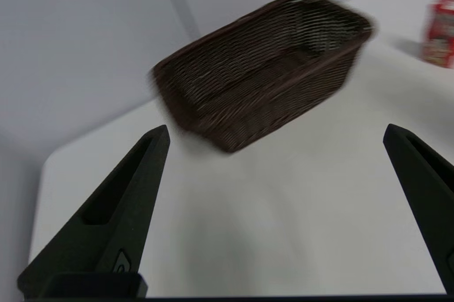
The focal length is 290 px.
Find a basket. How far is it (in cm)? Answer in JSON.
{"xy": [259, 72], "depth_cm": 52.7}
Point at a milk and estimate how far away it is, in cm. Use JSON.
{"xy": [447, 32], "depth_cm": 39.3}
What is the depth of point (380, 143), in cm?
36.8
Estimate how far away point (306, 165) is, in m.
0.38
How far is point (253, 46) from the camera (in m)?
0.50
